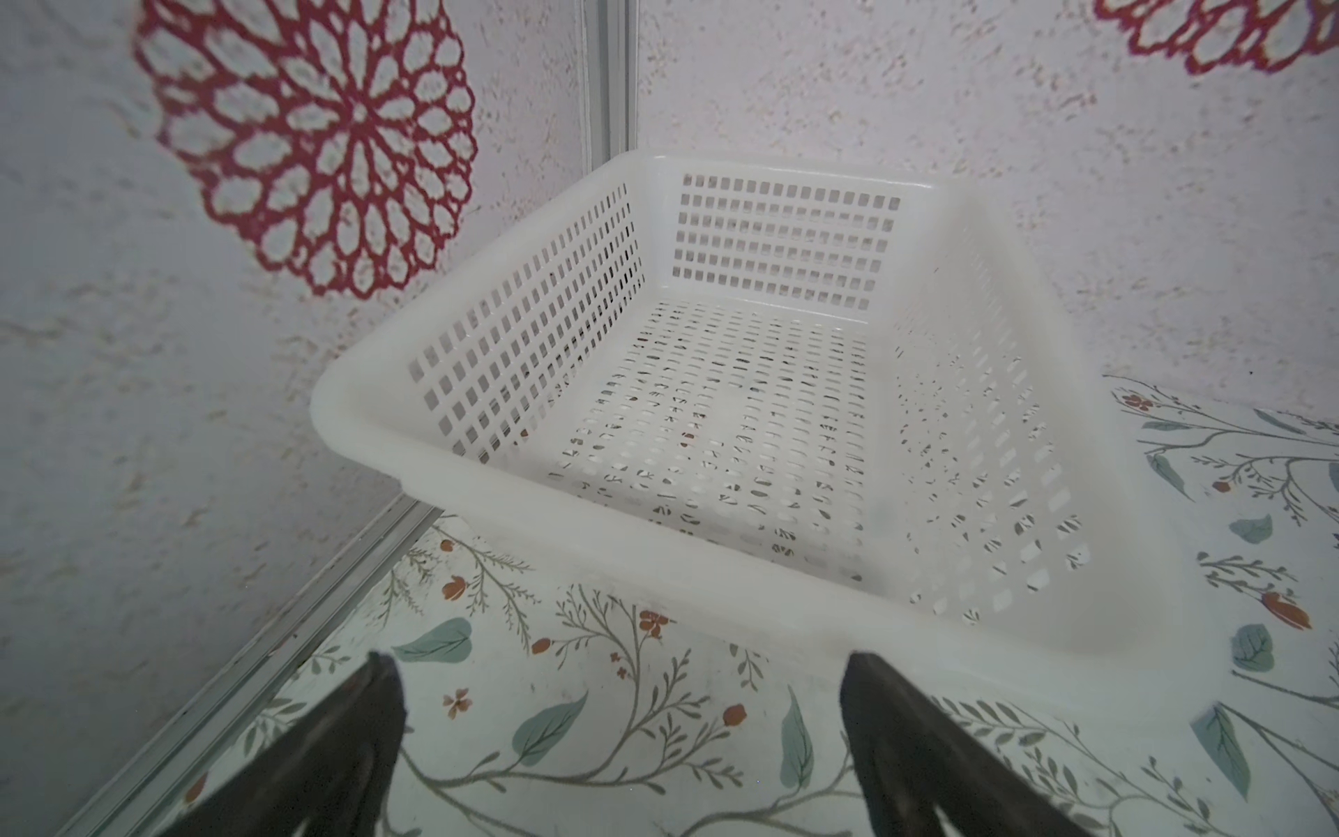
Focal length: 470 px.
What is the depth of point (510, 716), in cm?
18.6
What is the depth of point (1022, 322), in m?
0.203
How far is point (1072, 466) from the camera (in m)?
0.153
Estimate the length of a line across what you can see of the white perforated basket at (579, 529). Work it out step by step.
Physical span ≈ 25.7 cm
Edges: (375, 331), (1134, 476)
Span in the image = √((1134 − 375)² + (476 − 331)²) = 773 px
